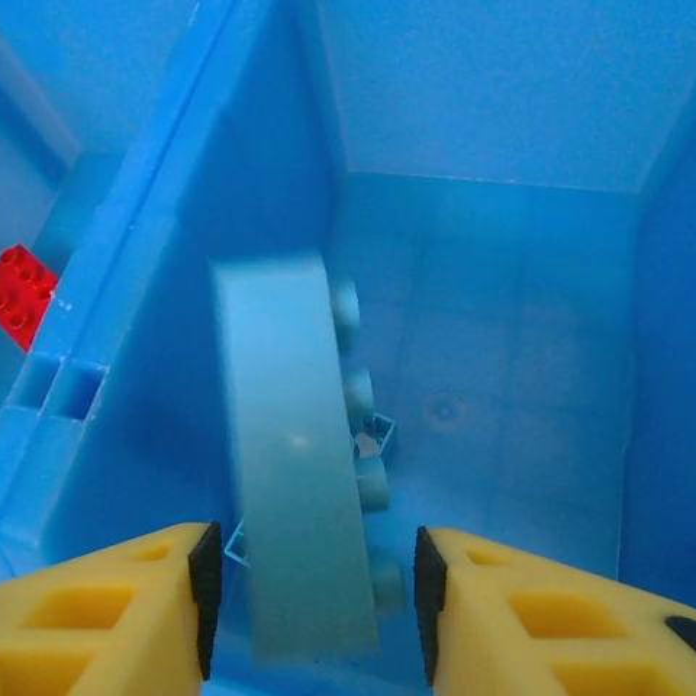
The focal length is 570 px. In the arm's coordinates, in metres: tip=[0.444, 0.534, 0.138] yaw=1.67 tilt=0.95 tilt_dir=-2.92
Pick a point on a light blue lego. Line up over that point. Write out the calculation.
Light blue lego: pixel (292, 479)
Spot straight below the gripper: (318, 551)
Offset right in the picture ≈ 0.000 m
Offset up in the picture ≈ 0.007 m
Picture right, in the arm's axes = (cos(yaw), sin(yaw)) = (cos(1.67), sin(1.67)) = (-0.099, 0.995)
Picture up, in the arm's axes = (-sin(yaw), cos(yaw)) = (-0.995, -0.099)
Move = offset right × picture right + offset up × picture up = 0.000 × (-0.099, 0.995) + 0.007 × (-0.995, -0.099) = (-0.007, -0.001) m
New position = tip + move = (0.444, 0.534) + (-0.007, -0.001) = (0.437, 0.533) m
Length of the move = √((-0.007)² + (-0.001)²) = 0.007 m
Lined up before the move (within 0.02 m)? 0.007 < 0.02, so yes
